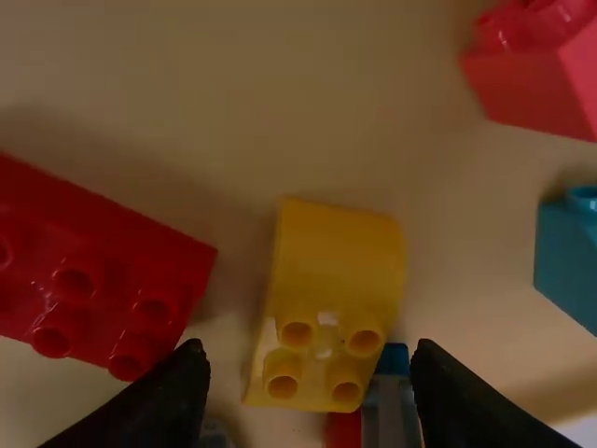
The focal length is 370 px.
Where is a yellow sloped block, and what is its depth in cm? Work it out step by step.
Location: (340, 266)
Opposite edges: (265, 300), (393, 323)
Apparent size = √((393 − 265)² + (323 − 300)²) = 130 px
Physical size ≈ 3.1 cm
Depth = focal length × physical size ÷ apparent size = 370 × 3.1 ÷ 130 = 8.8 cm
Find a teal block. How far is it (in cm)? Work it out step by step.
Location: (569, 257)
Opposite edges: (565, 189), (565, 312)
Apparent size = 312 − 189 = 123 px
Physical size ≈ 3.5 cm
Depth = focal length × physical size ÷ apparent size = 370 × 3.5 ÷ 123 = 10.5 cm
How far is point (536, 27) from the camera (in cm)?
6.2
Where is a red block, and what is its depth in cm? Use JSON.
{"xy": [92, 279], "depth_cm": 7.5}
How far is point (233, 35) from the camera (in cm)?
8.0
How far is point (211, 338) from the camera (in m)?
0.11
